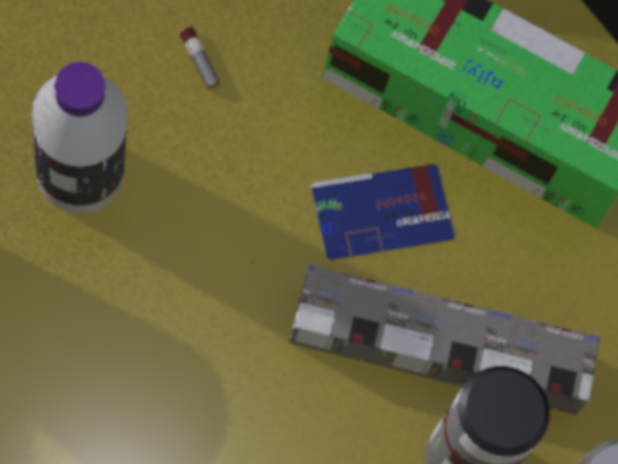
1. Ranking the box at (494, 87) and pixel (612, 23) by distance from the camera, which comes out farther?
Pixel (612, 23)
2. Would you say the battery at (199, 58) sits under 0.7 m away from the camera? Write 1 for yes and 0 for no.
0
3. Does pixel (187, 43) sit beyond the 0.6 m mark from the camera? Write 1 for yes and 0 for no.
1
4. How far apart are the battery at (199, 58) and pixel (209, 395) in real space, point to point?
0.23 m
